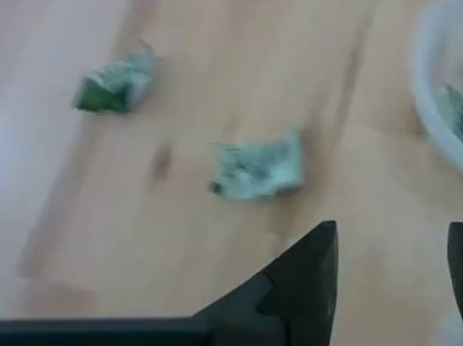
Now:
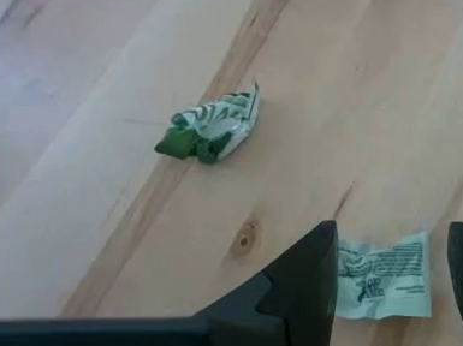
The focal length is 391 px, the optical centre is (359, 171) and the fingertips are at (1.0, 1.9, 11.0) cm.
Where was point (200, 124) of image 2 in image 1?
[107, 82]
